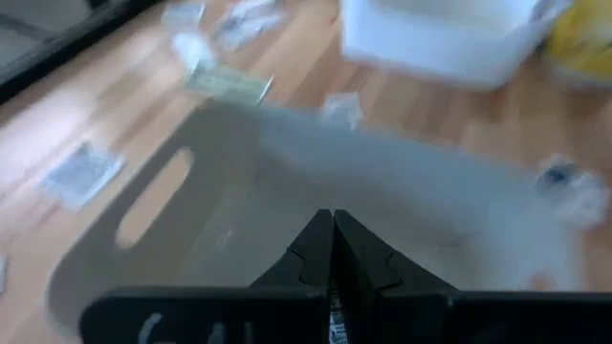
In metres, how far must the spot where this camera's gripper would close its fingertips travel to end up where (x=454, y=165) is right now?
0.106

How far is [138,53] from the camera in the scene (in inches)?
13.76

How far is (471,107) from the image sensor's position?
0.304 meters

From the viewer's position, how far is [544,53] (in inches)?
13.52

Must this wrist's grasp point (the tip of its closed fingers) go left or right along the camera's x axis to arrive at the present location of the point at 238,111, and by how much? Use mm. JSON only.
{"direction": "left", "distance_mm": 52}

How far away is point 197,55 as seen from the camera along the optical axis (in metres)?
0.349

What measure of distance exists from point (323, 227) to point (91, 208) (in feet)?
0.717

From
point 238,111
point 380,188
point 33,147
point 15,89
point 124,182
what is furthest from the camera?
point 15,89

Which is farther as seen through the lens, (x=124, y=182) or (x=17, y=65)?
(x=17, y=65)

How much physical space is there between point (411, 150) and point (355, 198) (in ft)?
0.191

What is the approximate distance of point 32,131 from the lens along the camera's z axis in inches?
10.89

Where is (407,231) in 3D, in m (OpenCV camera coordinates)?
(0.070, 0.040, 0.219)

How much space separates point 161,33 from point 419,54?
303 mm

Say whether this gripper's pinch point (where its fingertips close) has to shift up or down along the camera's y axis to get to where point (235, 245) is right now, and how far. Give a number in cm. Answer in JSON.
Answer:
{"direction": "down", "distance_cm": 2.8}

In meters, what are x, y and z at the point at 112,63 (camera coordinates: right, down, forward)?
(-0.216, -0.123, 0.338)

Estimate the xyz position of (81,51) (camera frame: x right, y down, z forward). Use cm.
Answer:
(-25.5, -14.0, 34.5)

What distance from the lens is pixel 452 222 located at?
0.210 meters

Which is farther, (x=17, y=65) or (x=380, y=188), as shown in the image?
(x=17, y=65)

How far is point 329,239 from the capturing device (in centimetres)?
8.2

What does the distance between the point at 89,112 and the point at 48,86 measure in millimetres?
69

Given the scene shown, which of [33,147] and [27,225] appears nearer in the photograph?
[27,225]

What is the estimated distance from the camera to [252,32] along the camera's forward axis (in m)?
0.381

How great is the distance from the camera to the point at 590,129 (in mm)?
289

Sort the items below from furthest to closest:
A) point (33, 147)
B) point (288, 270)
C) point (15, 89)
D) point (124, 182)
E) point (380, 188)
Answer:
1. point (15, 89)
2. point (33, 147)
3. point (124, 182)
4. point (380, 188)
5. point (288, 270)

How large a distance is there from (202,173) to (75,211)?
0.108 metres

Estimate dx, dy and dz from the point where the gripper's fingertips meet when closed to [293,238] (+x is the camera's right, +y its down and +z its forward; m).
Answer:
(-0.021, 0.024, 0.104)

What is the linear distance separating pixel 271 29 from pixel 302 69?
0.305 feet
